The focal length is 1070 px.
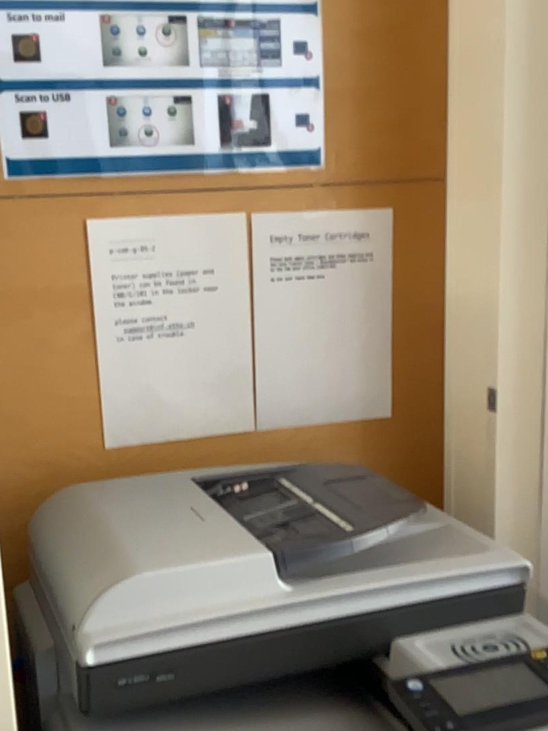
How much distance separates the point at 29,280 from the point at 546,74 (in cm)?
66

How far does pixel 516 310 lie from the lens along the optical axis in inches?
51.2

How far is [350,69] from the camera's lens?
1440mm

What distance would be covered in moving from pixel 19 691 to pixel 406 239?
2.55 feet

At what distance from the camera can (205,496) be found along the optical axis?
1189 mm

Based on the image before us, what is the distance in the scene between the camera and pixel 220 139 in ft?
4.55

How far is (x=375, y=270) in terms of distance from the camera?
1.49 metres

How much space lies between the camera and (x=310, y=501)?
1.17 m

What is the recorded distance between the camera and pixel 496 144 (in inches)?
52.0

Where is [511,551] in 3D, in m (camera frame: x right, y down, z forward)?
(0.30, 0.23, 1.32)

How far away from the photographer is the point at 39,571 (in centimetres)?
111

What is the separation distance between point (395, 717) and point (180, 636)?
9.6 inches

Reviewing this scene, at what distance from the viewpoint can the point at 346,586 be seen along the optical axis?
104cm

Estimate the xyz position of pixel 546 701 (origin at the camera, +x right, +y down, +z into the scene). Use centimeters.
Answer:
(23, 29, 89)

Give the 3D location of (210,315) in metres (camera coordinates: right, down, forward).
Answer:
(-0.08, -0.07, 1.42)
